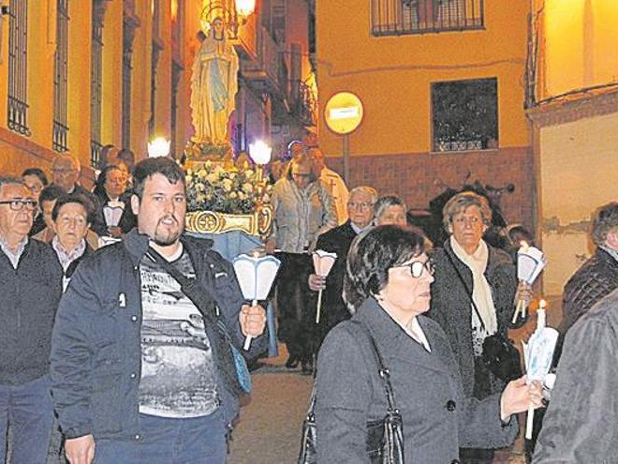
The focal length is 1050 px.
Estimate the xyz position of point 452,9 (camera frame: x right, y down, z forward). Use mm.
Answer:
(2792, -4313, 20419)

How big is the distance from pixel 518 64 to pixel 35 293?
1536 centimetres

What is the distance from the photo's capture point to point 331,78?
20.5 metres

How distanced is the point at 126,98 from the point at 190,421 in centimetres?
1621

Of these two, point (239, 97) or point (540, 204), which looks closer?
point (540, 204)

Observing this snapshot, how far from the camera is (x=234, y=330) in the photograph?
452cm

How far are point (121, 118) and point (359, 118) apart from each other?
4292 mm

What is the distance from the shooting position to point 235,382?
4.40m

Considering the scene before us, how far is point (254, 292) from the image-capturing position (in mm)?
4248

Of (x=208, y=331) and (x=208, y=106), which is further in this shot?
(x=208, y=106)

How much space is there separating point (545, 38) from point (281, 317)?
6.61 meters

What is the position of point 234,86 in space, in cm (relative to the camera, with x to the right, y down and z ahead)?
(-91, -178, 1295)

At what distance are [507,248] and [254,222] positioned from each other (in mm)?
2444

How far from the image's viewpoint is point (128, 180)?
11.0 m

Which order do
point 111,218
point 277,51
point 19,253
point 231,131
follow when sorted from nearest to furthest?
1. point 19,253
2. point 111,218
3. point 231,131
4. point 277,51

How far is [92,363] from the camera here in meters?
4.26

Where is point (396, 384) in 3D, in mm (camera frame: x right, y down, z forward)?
(302, 527, 3635)

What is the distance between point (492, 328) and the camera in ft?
21.6

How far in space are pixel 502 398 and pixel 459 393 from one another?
18cm

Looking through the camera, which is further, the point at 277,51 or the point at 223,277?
the point at 277,51

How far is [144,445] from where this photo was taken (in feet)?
13.8

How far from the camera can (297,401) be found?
884cm

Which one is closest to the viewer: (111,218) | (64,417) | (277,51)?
(64,417)
